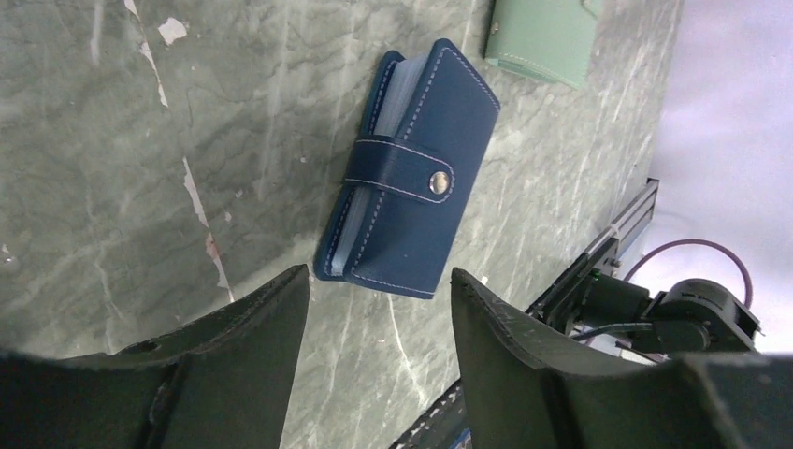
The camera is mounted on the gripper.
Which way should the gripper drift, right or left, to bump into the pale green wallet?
right
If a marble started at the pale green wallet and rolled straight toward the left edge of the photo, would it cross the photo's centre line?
yes
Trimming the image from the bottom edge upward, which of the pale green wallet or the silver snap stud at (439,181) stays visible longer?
the pale green wallet
